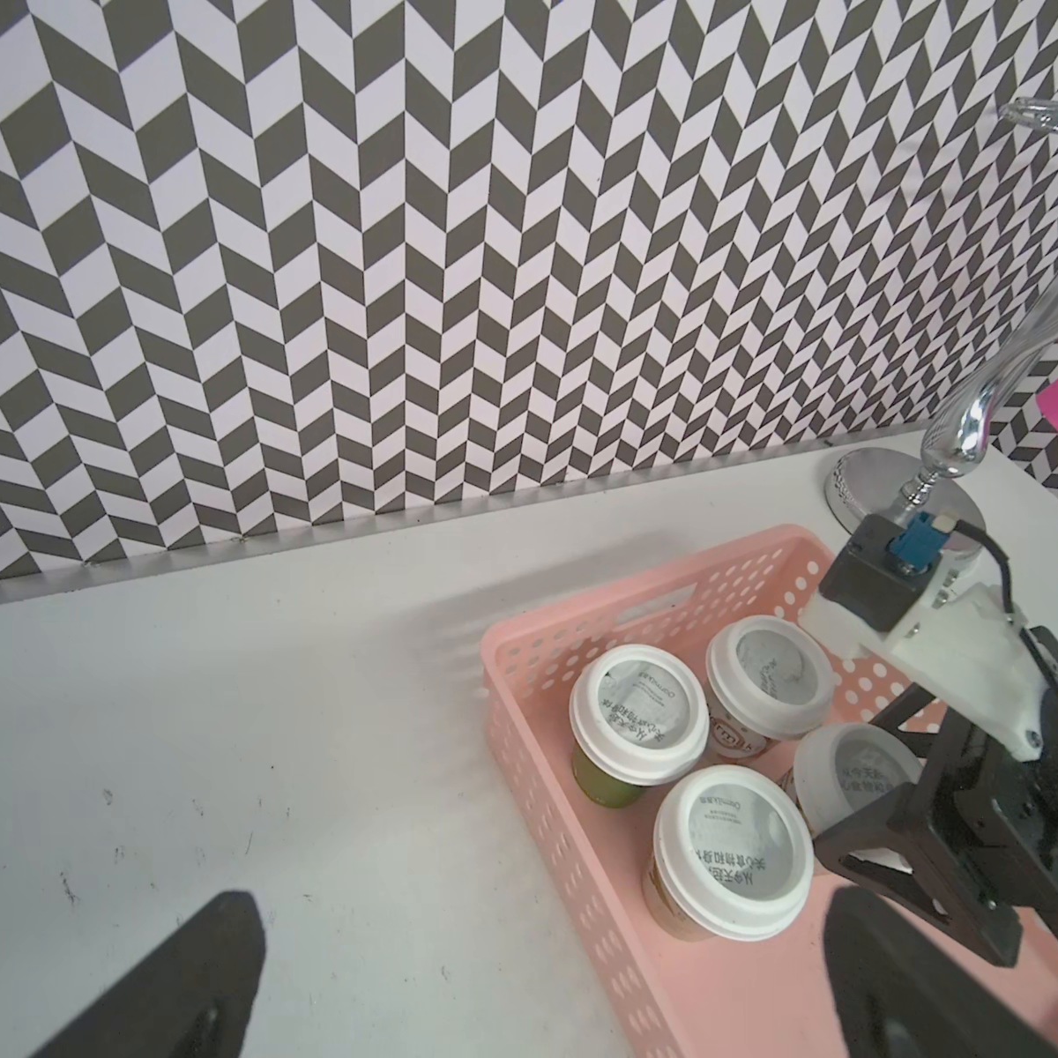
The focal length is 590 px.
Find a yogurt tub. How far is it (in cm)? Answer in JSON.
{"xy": [637, 696], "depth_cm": 32.0}
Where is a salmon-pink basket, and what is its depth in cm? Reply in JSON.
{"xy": [713, 997], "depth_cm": 30.0}
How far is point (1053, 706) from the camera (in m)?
0.212
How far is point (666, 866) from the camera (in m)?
0.269
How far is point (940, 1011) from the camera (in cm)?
6.5
